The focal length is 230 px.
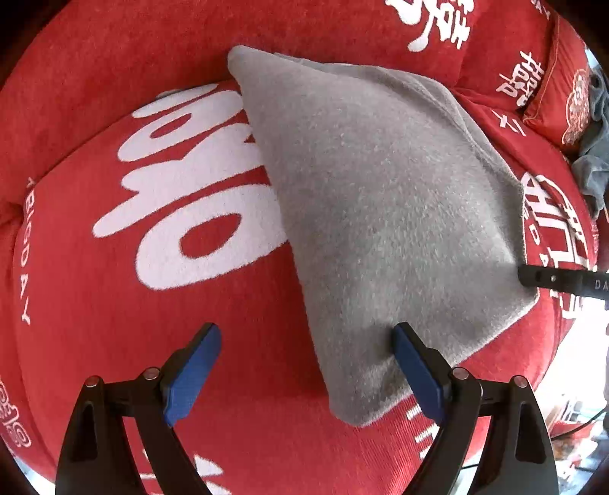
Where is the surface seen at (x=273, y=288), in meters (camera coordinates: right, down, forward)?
(-0.020, 0.018, 0.140)

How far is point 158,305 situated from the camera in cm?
12.9

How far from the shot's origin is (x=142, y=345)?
12.0 cm

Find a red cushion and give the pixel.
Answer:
(563, 76)

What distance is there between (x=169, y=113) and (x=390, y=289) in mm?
261

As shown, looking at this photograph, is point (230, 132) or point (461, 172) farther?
point (230, 132)

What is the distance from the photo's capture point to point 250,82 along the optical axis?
14.7cm

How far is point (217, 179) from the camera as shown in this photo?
0.159 meters

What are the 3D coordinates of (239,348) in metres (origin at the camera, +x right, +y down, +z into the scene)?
(-0.039, 0.053, 0.128)

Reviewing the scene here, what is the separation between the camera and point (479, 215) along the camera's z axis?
0.422 feet

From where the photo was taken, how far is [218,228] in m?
0.148

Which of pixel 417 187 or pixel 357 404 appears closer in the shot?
pixel 357 404

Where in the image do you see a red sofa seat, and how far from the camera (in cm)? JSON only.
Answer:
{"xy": [114, 305], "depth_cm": 12.4}

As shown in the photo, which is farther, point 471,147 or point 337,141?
point 471,147

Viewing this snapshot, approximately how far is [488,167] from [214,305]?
0.784 ft

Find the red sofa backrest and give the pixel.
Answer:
[114, 57]

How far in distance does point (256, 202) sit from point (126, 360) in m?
0.147

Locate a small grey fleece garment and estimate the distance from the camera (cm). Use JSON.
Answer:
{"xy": [381, 198], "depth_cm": 11.7}

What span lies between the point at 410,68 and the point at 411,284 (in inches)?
12.98

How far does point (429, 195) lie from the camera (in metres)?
0.122

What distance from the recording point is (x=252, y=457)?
10.8cm
